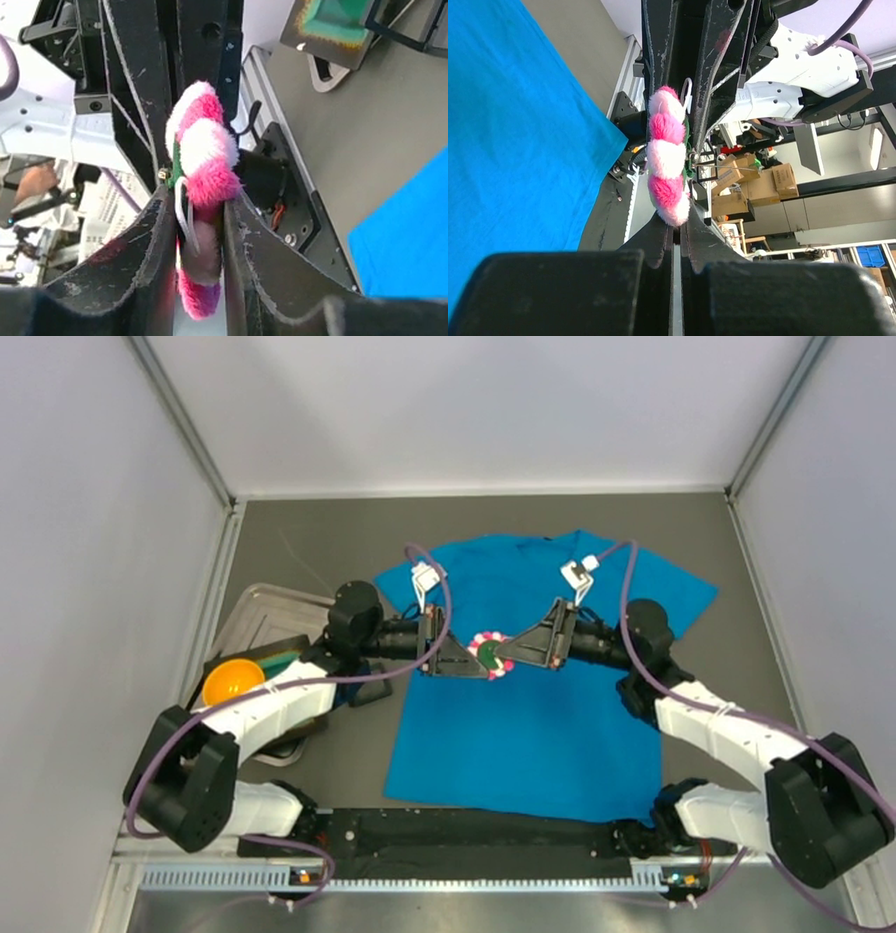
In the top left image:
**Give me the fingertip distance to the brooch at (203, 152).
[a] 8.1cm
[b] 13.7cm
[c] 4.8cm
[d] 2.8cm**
d

